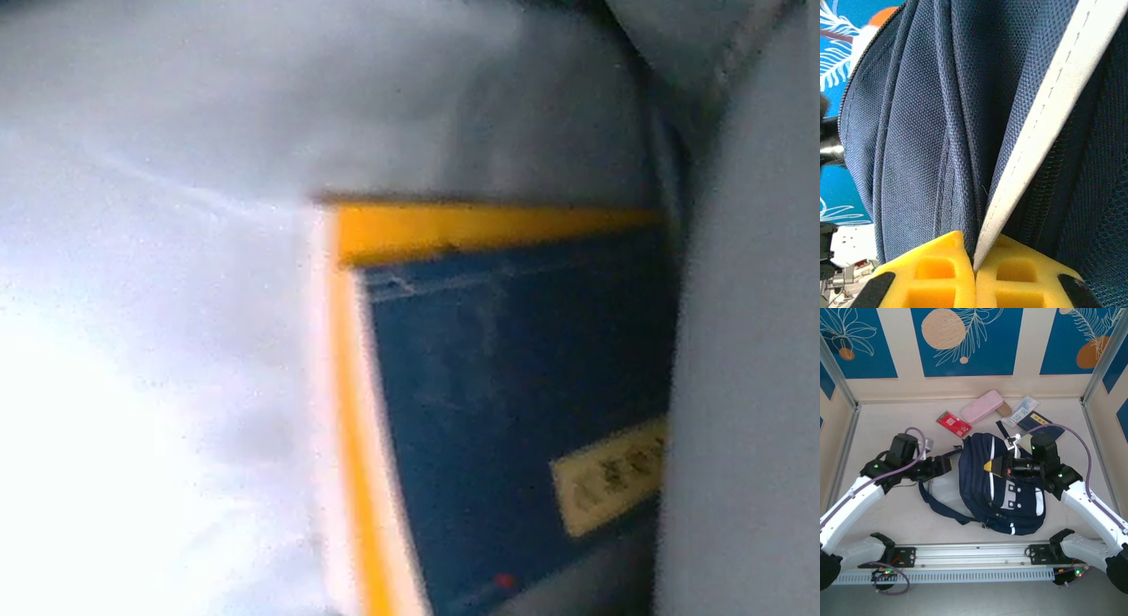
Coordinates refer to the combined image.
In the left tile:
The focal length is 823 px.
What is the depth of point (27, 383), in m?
0.22
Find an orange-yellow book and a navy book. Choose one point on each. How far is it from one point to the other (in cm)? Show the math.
Orange-yellow book: pixel (364, 514), depth: about 25.9 cm
Navy book: pixel (508, 420), depth: about 28.6 cm
Gap in the image plane: about 5.5 cm
Depth gap = 28.6 - 25.9 = 2.7 cm
Total distance = sqrt(gap in the image plane^2 + depth gap^2) = sqrt(5.5^2 + 2.7^2) = 6.1 cm
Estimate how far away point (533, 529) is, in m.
0.30
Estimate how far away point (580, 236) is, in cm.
32.7
